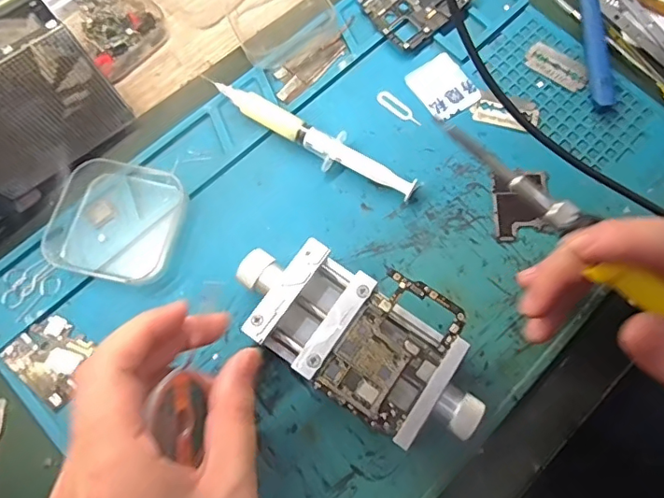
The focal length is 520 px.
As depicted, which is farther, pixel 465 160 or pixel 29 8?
pixel 465 160

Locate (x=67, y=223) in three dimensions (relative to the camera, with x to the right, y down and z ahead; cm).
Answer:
(-14.2, -1.5, 30.5)

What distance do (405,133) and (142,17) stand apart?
0.187 meters

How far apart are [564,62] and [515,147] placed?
72mm

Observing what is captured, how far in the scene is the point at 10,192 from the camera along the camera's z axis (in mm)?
303

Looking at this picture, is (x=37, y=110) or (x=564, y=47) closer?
(x=37, y=110)

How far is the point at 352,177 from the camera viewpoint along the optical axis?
1.010ft

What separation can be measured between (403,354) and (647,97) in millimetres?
227

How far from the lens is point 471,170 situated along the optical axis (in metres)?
0.304

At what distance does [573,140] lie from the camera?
0.304 meters

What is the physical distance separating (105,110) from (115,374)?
0.541 feet

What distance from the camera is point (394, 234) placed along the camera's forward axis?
0.298m

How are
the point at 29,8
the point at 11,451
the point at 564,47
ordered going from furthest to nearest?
the point at 564,47 > the point at 11,451 > the point at 29,8

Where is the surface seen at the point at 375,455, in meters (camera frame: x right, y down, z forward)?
(0.024, 0.104, 0.269)

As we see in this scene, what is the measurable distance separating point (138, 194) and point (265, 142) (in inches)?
3.04

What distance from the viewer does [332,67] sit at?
1.073ft

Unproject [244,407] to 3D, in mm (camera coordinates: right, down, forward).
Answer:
(-36, 68, 236)

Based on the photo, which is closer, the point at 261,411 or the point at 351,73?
the point at 261,411

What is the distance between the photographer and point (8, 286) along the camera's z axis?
0.306m

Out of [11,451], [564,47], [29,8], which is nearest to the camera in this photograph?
[29,8]

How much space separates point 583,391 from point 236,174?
9.09 inches

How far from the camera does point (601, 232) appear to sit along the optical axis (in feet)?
0.608

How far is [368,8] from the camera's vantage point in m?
0.334
